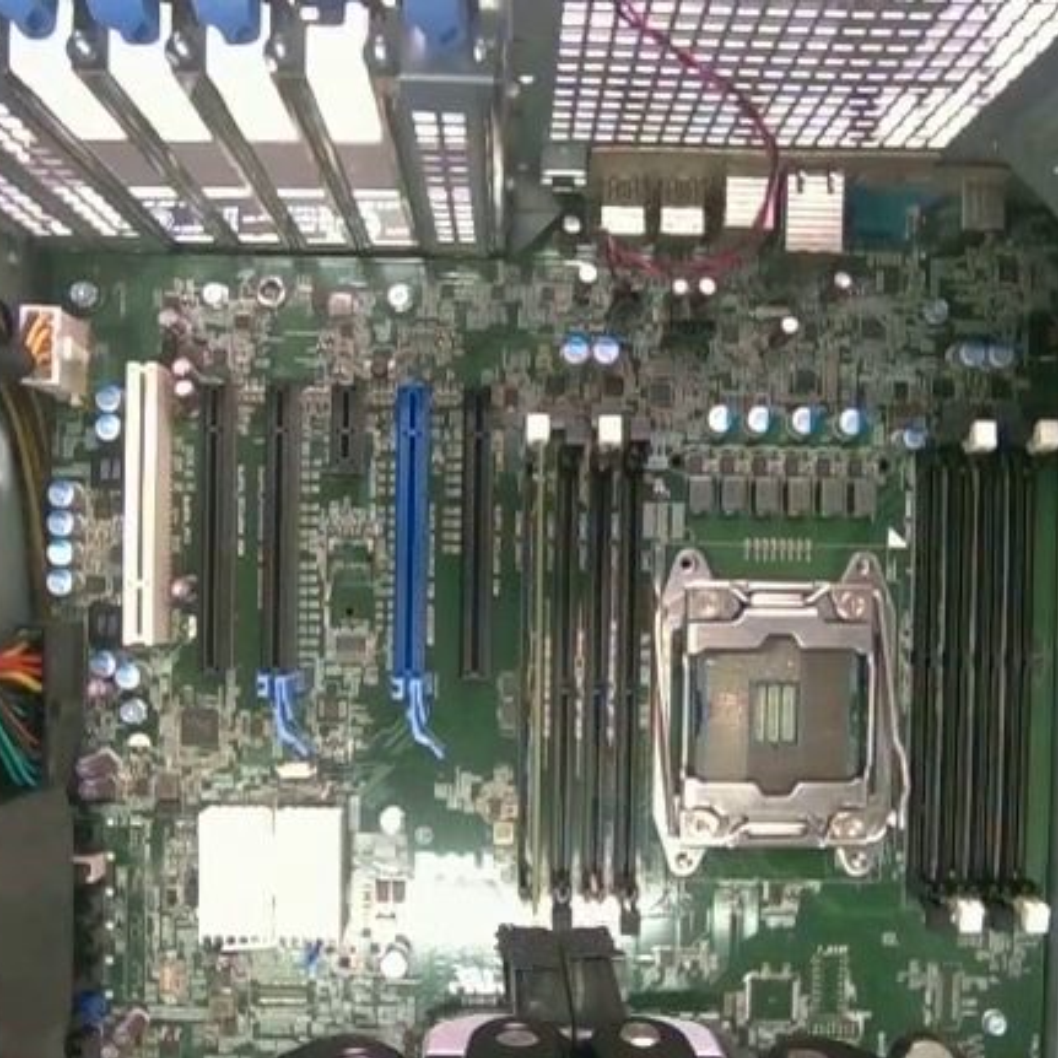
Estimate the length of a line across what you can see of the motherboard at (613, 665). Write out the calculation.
Real size ≈ 30.3 cm
Edges: (93, 674), (1048, 659)
Size in the image = √((1048 - 93)² + (674 - 659)²) = 955 px
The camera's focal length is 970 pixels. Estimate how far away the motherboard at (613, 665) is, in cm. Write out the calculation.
Depth = focal length × real size / size in the image = 970 × 30.3 / 955 = 30.8 cm
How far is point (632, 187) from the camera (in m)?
0.290
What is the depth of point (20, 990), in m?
0.255
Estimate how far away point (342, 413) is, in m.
0.302
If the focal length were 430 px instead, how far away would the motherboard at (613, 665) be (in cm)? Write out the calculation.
Depth = focal length × real size / size in the image = 430 × 30.3 / 955 = 13.6 cm
